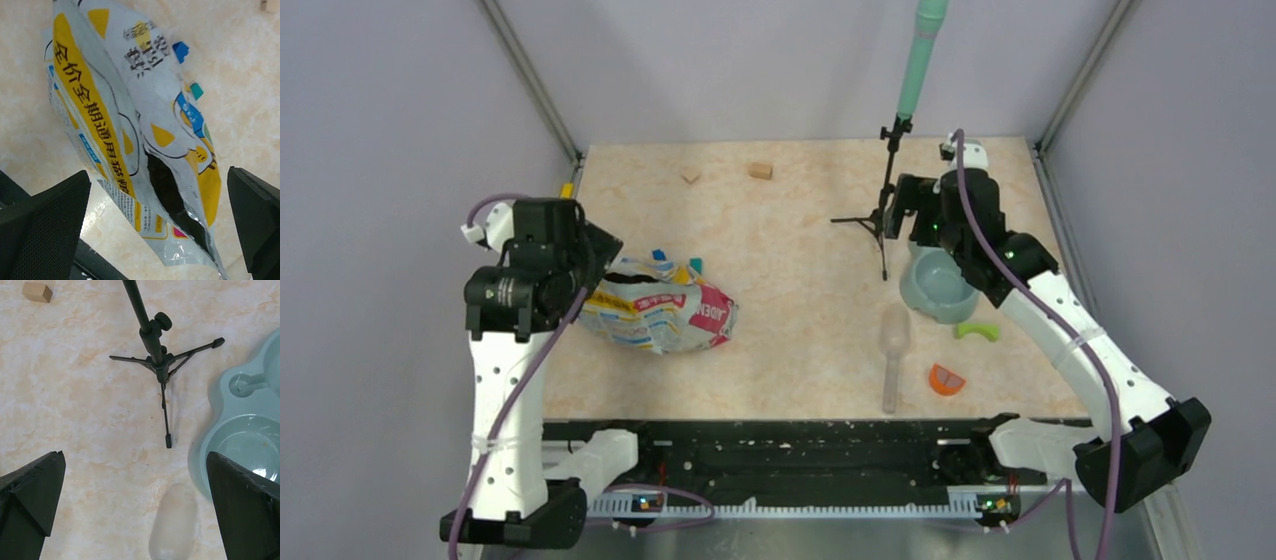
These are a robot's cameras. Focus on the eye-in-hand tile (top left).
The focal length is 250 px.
Operator: the bag near (113, 105) less than 1.2in from the end effector fingertips
(yes/no)
Robot: No
